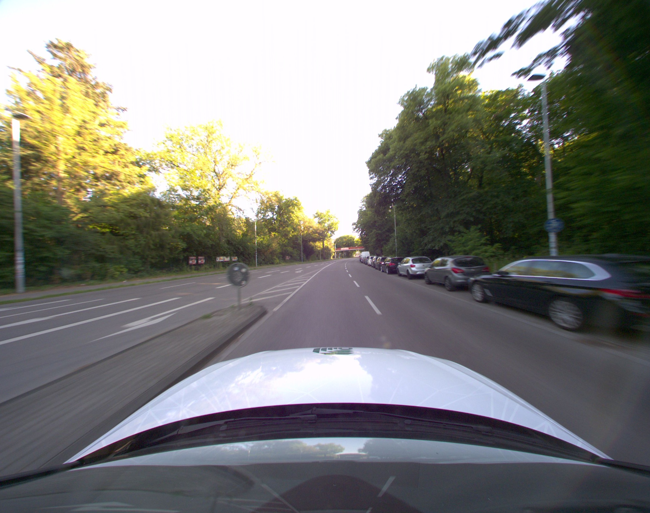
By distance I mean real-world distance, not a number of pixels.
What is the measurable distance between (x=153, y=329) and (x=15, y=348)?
2063 mm

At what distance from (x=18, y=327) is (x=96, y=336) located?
3070mm

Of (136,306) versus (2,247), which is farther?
(2,247)

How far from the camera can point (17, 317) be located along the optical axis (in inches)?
282

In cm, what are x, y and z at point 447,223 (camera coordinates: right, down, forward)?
(1014, -265, 2094)

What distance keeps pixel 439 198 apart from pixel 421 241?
4.55 meters

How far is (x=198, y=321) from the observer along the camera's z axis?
5856mm

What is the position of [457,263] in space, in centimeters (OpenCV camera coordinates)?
(532, 36, 1009)

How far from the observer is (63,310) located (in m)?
8.01

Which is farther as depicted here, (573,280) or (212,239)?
(212,239)

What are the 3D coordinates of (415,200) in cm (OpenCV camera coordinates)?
(748, -472, 2126)

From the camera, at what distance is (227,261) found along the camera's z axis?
3421 centimetres

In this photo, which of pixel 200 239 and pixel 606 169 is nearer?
pixel 606 169

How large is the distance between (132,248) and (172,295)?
13.2 m

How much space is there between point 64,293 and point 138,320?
10.8 meters

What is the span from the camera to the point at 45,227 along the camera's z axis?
42.0 ft

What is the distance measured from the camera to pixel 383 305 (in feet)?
25.0

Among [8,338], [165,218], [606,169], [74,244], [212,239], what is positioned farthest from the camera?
[212,239]

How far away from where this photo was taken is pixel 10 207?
39.2 feet

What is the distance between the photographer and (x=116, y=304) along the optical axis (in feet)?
29.4

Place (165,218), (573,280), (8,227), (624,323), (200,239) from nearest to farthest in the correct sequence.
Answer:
(624,323) < (573,280) < (8,227) < (165,218) < (200,239)

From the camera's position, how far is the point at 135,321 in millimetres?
6319

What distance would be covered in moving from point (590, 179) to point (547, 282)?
5.98 m
